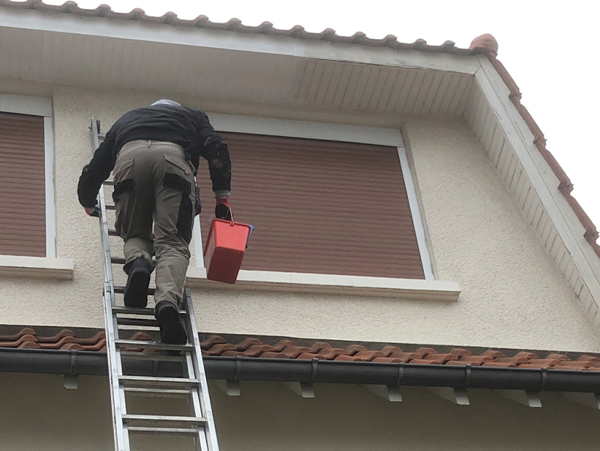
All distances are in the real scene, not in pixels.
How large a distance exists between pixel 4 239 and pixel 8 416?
1782mm

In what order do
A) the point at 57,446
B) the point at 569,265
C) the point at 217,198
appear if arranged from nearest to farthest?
the point at 57,446 < the point at 217,198 < the point at 569,265

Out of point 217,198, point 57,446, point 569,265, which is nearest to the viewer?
point 57,446

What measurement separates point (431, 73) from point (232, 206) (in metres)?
2.08

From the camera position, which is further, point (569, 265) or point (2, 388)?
point (569, 265)

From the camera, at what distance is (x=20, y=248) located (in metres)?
6.52

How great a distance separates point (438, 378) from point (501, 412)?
70cm

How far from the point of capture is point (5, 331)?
5711 millimetres

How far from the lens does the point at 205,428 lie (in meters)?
4.73

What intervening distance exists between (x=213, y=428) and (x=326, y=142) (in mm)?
3726

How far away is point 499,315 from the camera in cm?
687

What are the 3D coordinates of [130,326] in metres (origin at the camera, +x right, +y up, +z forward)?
(-1.08, -0.65, 6.03)

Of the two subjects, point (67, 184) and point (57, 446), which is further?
point (67, 184)

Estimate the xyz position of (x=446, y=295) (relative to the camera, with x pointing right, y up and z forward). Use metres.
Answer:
(1.07, -0.51, 6.86)

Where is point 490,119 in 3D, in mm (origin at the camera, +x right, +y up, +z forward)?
(1582, 880, 7859)

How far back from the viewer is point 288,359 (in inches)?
209

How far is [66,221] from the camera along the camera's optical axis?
6672 mm

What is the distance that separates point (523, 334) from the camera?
6.77 metres

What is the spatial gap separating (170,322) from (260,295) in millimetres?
1459

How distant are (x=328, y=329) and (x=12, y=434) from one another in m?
2.28

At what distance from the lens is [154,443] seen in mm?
5180

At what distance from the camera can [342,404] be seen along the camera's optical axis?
568 cm

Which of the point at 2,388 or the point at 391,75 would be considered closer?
the point at 2,388
